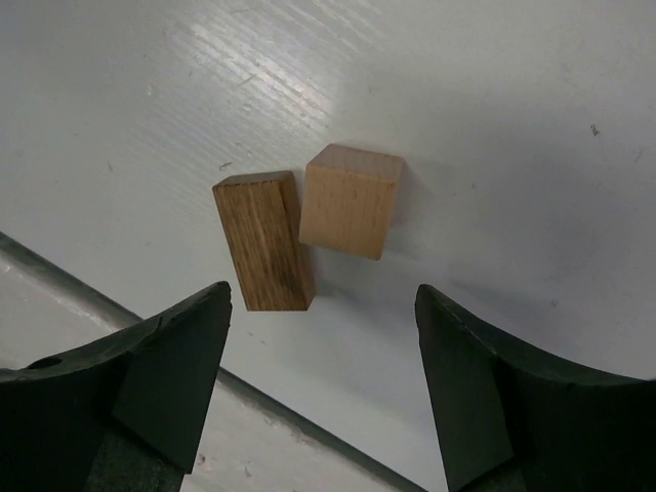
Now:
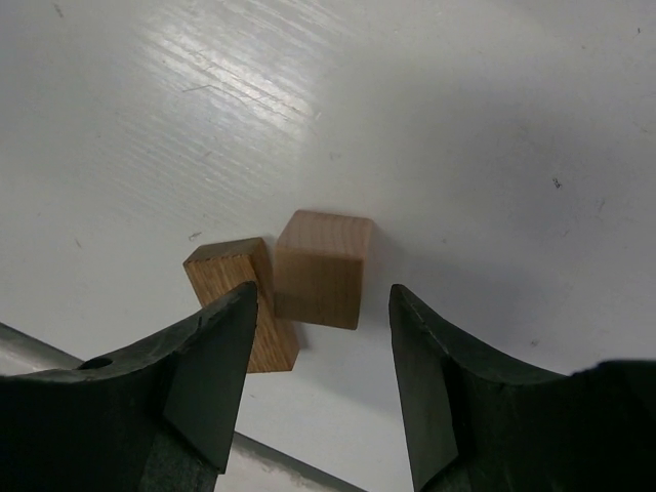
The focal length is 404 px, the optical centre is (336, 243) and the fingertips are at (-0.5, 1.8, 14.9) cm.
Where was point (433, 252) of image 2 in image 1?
[462, 196]
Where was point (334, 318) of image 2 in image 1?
[359, 245]
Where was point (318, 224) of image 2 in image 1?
[350, 156]
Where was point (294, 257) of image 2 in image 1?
[326, 177]
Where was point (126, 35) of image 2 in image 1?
out of view
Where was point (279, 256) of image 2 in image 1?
[310, 176]
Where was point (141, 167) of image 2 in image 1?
[180, 90]
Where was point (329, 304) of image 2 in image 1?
[356, 230]
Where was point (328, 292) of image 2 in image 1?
[356, 217]
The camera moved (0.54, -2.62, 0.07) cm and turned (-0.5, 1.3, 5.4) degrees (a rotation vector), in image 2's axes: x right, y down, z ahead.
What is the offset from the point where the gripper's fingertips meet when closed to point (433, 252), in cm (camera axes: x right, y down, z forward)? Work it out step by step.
In image 1: (462, 196)
Lens distortion: small
Without the rotation = (462, 196) rotated by (0.5, -1.3, -5.4) degrees = (447, 182)
Disparity in y = 182 - 252 = -70 px
Pixels from centre = 182 - 243 = -61 px
Depth = (focal length * move down - pixels from centre * move ahead) / disparity = (404 * (-2.62) - (-61) * 0.07) / (-70) = (-1058.48 - (-4.27)) / (-70) = -1054.21 / (-70) = 15.1 cm
Right of the camera = (x - centre x) * depth / focal length = (433 - 336) * 15.1 / 404 = 3.6 cm
Down from the camera = (y - centre y) * depth / focal length = (252 - 243) * 15.1 / 404 = 0.3 cm
From the fingertips = (right, down, depth) - fingertips = (3.6, 0.3, 15.1) - (-0.5, 1.8, 14.9) = (4.1, -1.5, 0.2) cm
Between the fingers? maybe
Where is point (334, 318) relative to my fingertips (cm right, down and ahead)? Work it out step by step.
In image 1: (359, 245)
Lens distortion: small
Without the rotation = (359, 245) rotated by (0.5, -1.3, -5.4) degrees = (350, 240)
Disparity in y = 240 - 318 = -78 px
Pixels from centre = 240 - 243 = -3 px
Depth = (focal length * move down - pixels from centre * move ahead) / disparity = (404 * (-2.62) - (-3) * 0.07) / (-78) = (-1058.48 - (-0.21)) / (-78) = -1058.27 / (-78) = 13.6 cm
Right of the camera = (x - centre x) * depth / focal length = (334 - 336) * 13.6 / 404 = -0.1 cm
Down from the camera = (y - centre y) * depth / focal length = (318 - 243) * 13.6 / 404 = 2.5 cm
From the fingertips = (right, down, depth) - fingertips = (-0.1, 2.5, 13.6) - (-0.5, 1.8, 14.9) = (0.4, 0.7, -1.3) cm
Between the fingers? yes
